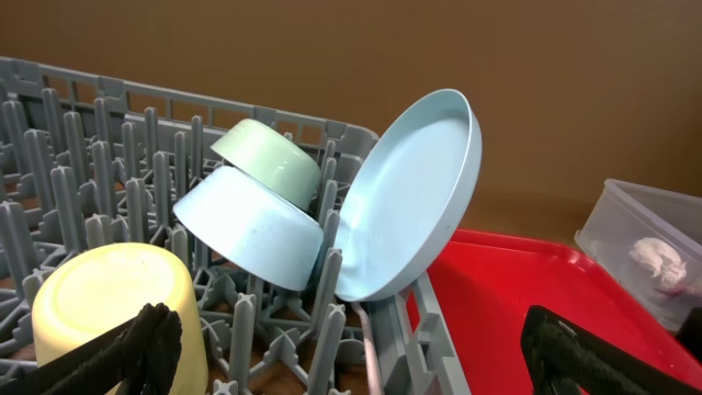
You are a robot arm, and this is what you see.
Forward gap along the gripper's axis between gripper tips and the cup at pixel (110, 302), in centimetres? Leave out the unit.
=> 3.8
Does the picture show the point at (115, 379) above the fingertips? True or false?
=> false
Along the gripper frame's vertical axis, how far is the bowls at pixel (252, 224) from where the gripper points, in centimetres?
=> down by 4.4
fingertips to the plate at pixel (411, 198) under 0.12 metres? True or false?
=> false
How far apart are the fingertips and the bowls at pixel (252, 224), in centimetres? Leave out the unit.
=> 14.9
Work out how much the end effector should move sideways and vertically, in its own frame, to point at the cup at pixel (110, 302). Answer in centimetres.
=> left by 9.7, down by 2.8
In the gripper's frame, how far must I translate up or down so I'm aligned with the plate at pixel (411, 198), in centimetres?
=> down by 6.0
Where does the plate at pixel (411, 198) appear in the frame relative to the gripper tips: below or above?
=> above
